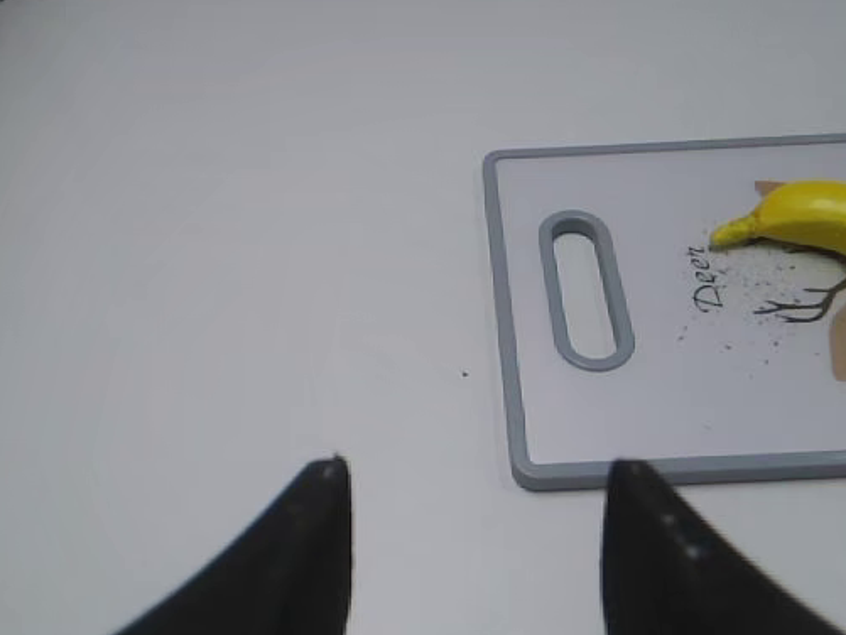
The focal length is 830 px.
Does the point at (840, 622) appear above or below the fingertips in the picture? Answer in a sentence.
In the picture, the point at (840, 622) is below the fingertips.

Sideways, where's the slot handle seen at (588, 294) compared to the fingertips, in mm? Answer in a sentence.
Relative to the jaws, the side-to-side position of the slot handle seen at (588, 294) is 64 mm right.

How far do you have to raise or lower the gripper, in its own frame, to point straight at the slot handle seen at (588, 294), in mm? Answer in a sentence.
The gripper's vertical error to the slot handle seen at (588, 294), expressed in its own frame, is 82 mm down.

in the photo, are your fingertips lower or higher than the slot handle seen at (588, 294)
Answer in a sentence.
In the photo, the fingertips appear lower than the slot handle seen at (588, 294).

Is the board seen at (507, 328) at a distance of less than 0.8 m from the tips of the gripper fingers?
Yep

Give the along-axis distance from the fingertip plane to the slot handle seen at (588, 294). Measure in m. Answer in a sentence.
The approach-axis offset between the TCP and the slot handle seen at (588, 294) is 0.323 m.

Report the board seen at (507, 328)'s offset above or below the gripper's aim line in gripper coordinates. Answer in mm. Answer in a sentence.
The up/down offset of the board seen at (507, 328) from the tool axis, in the gripper's own frame, is 94 mm down.

